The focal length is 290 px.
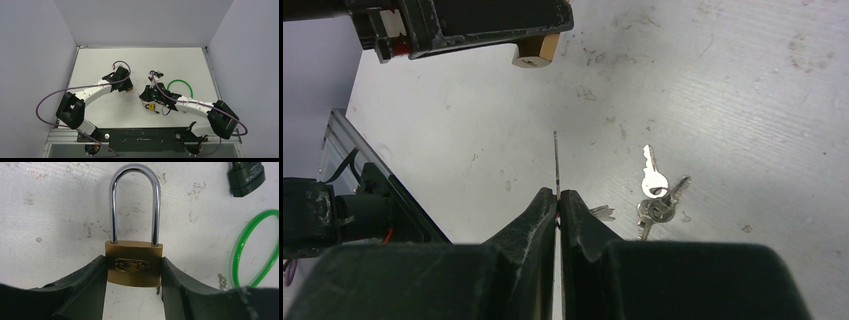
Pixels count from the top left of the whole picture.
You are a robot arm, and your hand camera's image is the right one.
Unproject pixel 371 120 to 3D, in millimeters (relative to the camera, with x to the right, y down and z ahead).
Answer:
(-323, -66, 481)

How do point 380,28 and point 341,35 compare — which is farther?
point 341,35

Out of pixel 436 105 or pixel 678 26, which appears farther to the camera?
pixel 436 105

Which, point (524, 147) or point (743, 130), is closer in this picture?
point (743, 130)

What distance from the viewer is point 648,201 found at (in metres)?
0.220

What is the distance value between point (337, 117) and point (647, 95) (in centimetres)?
59.6

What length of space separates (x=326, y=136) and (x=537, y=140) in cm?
53.7

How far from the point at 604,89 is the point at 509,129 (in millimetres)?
113

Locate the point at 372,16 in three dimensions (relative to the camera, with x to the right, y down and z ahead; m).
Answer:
(-0.070, -0.053, 0.105)

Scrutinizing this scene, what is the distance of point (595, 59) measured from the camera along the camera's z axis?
25.2 cm

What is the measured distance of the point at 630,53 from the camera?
234 millimetres

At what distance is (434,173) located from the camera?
375 millimetres

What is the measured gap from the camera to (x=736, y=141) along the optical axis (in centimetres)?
19.1

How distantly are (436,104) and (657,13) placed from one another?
0.953 ft

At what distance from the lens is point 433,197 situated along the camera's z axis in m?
0.375

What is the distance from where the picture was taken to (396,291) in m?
0.031

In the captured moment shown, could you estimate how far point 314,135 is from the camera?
0.561m

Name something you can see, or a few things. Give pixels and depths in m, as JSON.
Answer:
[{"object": "thin key", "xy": [557, 163], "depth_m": 0.264}]
